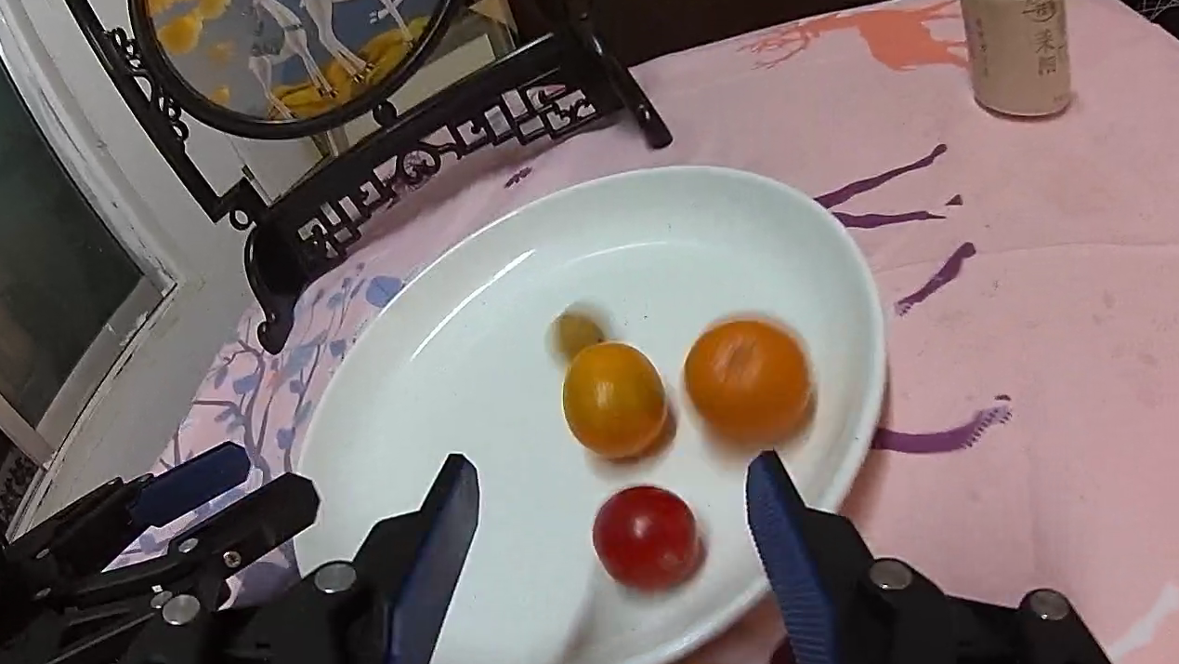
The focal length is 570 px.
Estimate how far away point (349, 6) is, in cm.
35.8
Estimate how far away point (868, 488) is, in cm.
15.9
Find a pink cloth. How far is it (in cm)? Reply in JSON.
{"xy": [1024, 458], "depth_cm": 13.7}
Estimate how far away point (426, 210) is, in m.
0.485
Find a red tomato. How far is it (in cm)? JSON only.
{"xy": [648, 541], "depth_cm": 14.6}
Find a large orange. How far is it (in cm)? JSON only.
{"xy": [745, 369], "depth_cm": 16.7}
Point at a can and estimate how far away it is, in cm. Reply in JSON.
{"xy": [1014, 8], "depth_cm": 20.3}
